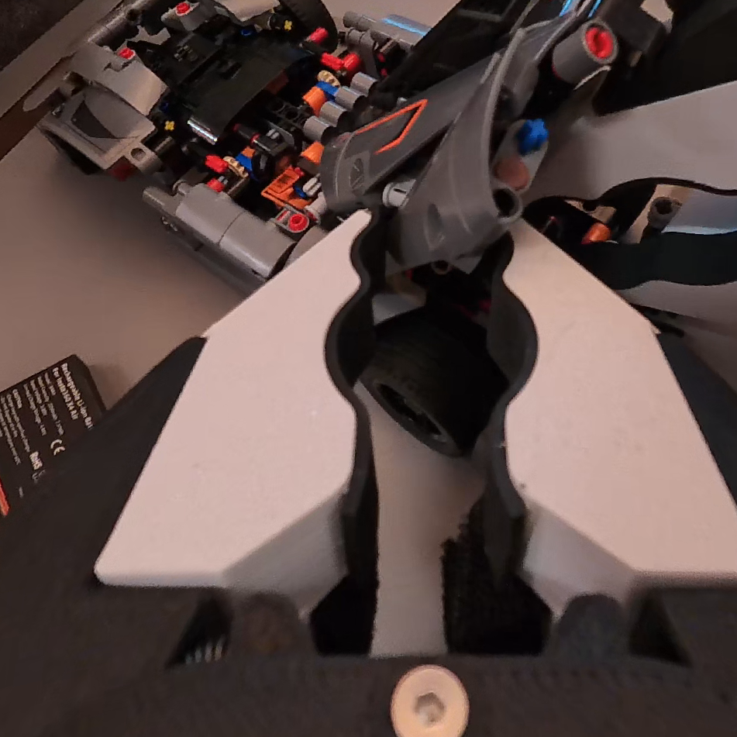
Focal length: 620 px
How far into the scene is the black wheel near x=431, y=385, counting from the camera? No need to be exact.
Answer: 0.18 meters
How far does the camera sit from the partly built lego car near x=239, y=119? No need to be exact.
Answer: 0.23 meters
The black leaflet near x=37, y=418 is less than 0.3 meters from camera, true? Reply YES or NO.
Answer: YES
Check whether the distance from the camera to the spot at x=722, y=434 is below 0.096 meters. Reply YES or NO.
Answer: YES
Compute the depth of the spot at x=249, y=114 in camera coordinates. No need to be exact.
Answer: 0.23 meters
